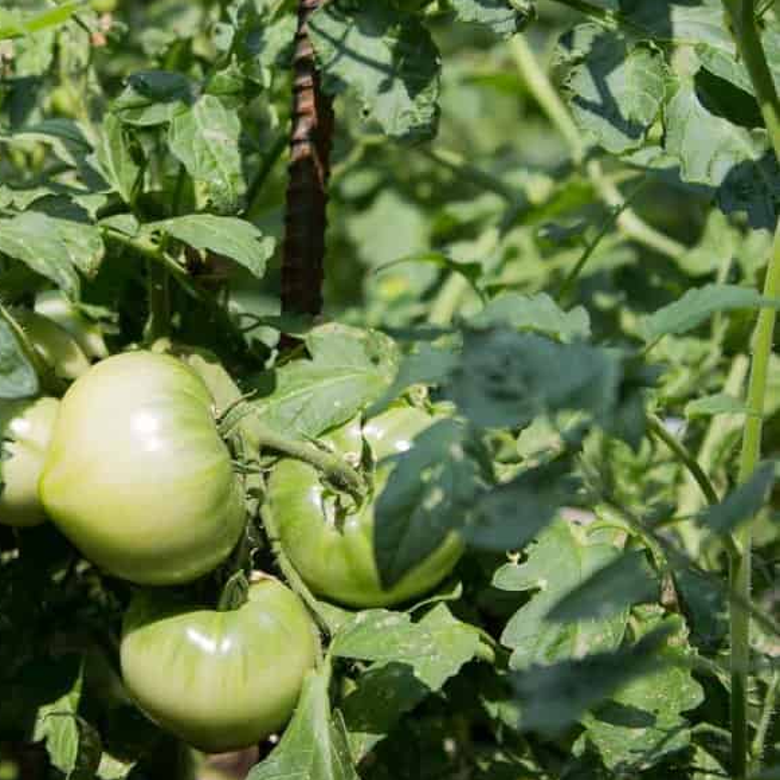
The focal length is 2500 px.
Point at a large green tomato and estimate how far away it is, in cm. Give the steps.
Position in the image: (144, 471)
Endpoints: (109, 357), (177, 584)
Size in pixels = sqrt((177 - 109)^2 + (584 - 357)^2) = 237 px
Actual size: about 7.7 cm
Distance = focal length * actual size / size in pixels = 2500 * 7.7 / 237 = 81.2 cm
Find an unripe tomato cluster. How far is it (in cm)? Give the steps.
Position in the image: (193, 521)
Endpoints: (19, 316), (318, 655)
Size in pixels = sqrt((318 - 19)^2 + (655 - 316)^2) = 452 px
Actual size: about 14.9 cm
Distance = focal length * actual size / size in pixels = 2500 * 14.9 / 452 = 82.4 cm
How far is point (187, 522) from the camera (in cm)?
80.6
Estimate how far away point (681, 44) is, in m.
0.904
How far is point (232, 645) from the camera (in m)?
0.819
